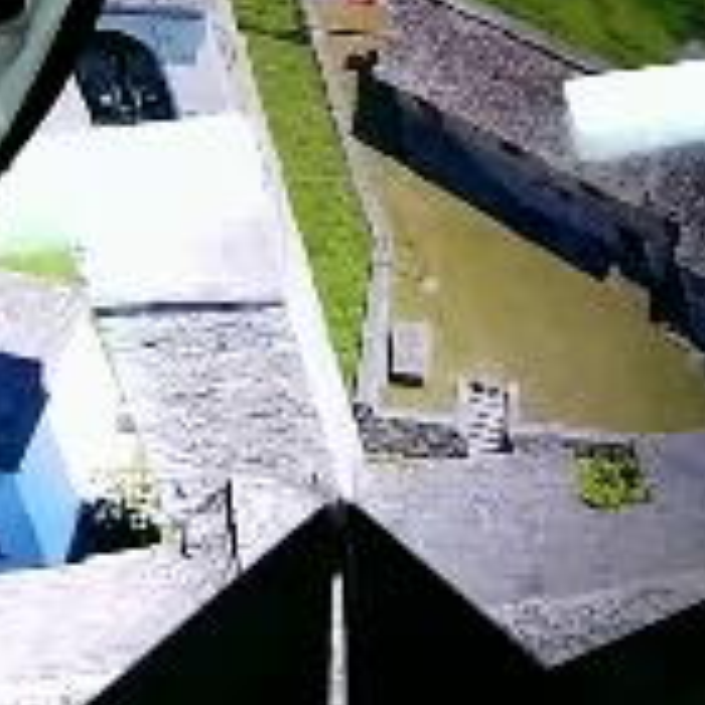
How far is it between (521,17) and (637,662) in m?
0.344

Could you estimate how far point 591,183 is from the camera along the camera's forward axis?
2.106 feet

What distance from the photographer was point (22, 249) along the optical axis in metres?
0.497

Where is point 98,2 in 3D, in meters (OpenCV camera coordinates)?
(-0.115, -0.158, 0.545)

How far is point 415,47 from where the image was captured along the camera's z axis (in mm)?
620

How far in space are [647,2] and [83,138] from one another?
1.155 feet

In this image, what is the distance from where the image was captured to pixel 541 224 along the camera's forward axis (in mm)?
619

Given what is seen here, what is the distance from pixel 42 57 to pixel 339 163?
0.474 feet

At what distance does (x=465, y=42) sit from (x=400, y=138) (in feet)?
0.255

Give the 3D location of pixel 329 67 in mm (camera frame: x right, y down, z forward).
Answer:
(-11, -139, 593)

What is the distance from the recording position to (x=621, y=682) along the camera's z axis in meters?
0.607

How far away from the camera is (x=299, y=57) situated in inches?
23.09

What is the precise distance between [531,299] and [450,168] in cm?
7.6

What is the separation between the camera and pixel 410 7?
2.055ft

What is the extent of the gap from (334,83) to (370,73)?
0.022 m

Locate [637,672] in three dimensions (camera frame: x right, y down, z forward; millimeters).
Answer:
(143, 161, 612)

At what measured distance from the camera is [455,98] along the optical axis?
0.621 m

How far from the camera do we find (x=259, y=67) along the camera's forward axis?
0.574m
